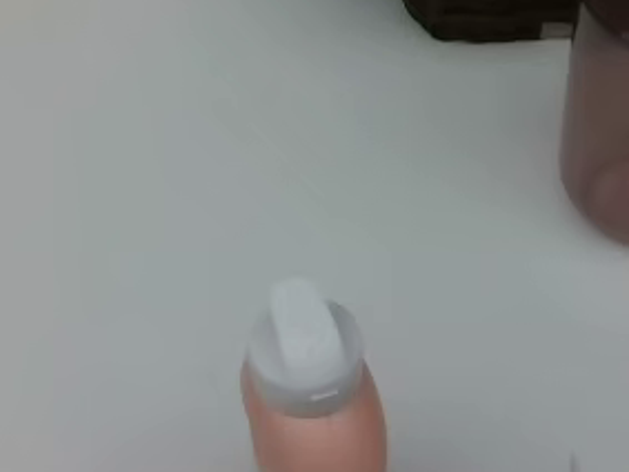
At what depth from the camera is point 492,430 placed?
0.424 metres

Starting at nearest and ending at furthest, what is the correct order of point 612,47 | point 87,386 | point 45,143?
1. point 612,47
2. point 87,386
3. point 45,143

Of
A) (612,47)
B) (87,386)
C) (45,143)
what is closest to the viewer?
(612,47)

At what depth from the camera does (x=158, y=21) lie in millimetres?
555

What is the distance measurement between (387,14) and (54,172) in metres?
0.152

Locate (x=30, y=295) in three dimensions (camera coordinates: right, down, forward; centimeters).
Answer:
(-9.8, 2.0, 46.6)

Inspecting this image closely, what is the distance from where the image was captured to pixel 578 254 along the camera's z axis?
0.469 meters

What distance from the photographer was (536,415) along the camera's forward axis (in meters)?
0.428

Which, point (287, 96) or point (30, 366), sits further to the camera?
point (287, 96)

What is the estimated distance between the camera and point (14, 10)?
56.1 cm

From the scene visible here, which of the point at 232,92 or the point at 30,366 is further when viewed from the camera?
the point at 232,92

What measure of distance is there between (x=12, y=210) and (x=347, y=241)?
122 millimetres

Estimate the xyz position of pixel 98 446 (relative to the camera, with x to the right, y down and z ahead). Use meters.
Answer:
(-0.068, 0.066, 0.427)

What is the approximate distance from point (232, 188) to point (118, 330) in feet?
0.237

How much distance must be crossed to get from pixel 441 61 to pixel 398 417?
0.545 ft

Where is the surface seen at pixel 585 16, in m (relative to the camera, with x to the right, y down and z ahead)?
(0.084, -0.068, 0.414)

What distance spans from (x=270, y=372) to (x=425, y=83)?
23.7 centimetres

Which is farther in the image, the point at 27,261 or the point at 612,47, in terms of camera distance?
the point at 27,261

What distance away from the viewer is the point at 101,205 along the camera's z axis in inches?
19.32

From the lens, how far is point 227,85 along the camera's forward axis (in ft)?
1.734

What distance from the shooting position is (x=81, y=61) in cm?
54.0

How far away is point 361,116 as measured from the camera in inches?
20.29

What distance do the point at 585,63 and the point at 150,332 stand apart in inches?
6.64
